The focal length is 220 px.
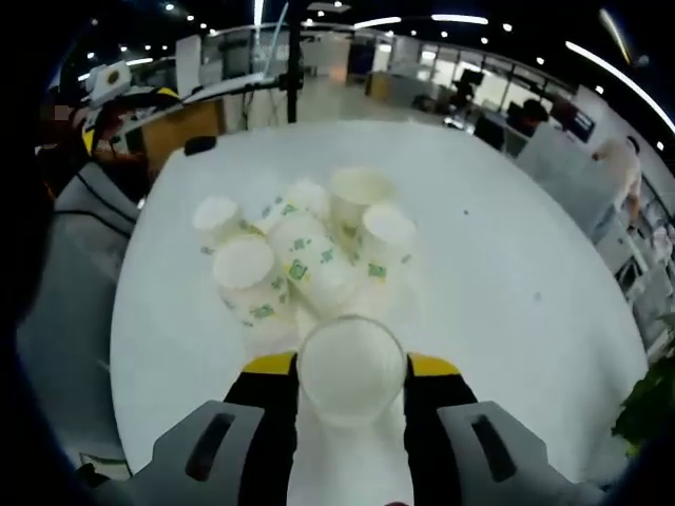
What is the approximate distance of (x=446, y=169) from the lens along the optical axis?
1.574 ft

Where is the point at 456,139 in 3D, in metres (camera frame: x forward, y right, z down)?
(0.703, 0.410, -0.449)

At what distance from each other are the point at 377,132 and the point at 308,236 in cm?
53.6

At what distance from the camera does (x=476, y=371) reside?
18.7 cm

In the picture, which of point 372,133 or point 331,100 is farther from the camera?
point 331,100

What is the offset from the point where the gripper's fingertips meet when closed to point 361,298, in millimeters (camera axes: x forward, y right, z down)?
(84, 1, -15)

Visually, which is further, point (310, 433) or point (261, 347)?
point (261, 347)

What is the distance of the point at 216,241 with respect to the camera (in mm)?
175

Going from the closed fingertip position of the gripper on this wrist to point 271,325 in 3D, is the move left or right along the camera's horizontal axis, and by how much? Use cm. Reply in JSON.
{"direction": "left", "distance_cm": 7.9}

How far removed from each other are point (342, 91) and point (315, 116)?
2376 millimetres

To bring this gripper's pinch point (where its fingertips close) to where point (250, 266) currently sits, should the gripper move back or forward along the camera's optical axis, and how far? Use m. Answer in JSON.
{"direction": "forward", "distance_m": 0.019}

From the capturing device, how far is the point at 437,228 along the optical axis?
0.324 m

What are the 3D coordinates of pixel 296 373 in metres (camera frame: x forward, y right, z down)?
(0.089, -0.023, 0.052)

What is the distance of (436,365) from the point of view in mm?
89

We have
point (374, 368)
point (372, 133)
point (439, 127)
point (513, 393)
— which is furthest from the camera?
point (439, 127)

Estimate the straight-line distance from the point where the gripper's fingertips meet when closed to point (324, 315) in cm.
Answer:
8.8

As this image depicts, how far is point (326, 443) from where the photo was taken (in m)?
0.137

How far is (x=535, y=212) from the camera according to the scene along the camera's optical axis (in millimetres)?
442

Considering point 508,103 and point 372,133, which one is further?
point 508,103

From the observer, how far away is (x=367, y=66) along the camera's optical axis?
3.836m

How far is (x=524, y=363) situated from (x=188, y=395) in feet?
1.224

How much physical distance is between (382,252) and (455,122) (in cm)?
496.7

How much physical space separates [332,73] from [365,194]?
19.531ft

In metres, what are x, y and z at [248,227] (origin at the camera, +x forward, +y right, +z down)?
(0.200, -0.097, -0.029)

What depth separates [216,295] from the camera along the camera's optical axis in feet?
0.694

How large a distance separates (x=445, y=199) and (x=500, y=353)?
0.286m

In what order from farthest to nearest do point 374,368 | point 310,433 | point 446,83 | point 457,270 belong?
point 446,83, point 457,270, point 310,433, point 374,368
